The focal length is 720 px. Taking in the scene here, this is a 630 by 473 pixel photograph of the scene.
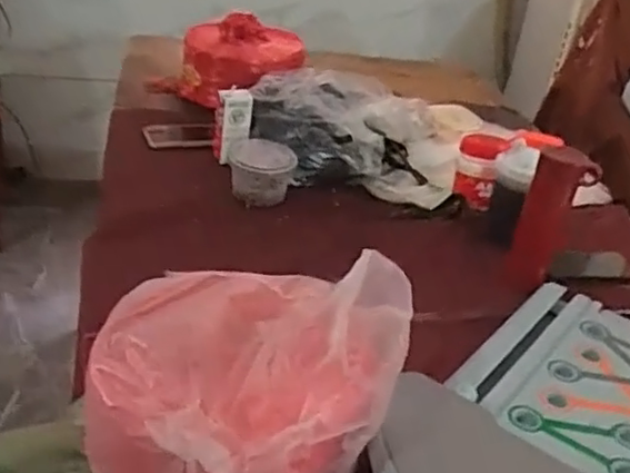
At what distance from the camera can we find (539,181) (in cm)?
102.2

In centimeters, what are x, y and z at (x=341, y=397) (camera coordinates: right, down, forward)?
(2.2, 13.1, 58.0)

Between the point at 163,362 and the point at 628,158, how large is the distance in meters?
1.525

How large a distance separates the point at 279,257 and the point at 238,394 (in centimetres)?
51.6

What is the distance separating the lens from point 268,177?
113.6 cm

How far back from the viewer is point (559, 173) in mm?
1001

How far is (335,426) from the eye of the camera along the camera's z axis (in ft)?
1.858

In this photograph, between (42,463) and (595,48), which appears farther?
(595,48)

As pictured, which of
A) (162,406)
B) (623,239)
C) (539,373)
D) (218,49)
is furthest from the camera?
(218,49)

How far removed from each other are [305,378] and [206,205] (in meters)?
0.641

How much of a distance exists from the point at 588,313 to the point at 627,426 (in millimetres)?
193

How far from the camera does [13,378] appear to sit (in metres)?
1.612

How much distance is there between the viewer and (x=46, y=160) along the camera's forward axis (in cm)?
232.3

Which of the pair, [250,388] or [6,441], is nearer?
[250,388]

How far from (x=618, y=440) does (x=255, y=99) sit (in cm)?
79.4

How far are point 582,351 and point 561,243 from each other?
0.901ft

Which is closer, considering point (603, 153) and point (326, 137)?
point (326, 137)

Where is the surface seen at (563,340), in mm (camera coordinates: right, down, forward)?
(299, 124, 860)

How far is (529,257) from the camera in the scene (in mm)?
1077

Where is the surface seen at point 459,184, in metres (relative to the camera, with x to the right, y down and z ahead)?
(0.240, -0.087, 1.197)

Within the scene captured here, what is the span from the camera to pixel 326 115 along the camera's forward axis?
1.250 metres

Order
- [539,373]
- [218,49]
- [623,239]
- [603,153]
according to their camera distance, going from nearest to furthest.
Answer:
[539,373]
[623,239]
[218,49]
[603,153]

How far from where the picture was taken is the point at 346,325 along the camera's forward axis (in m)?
0.613
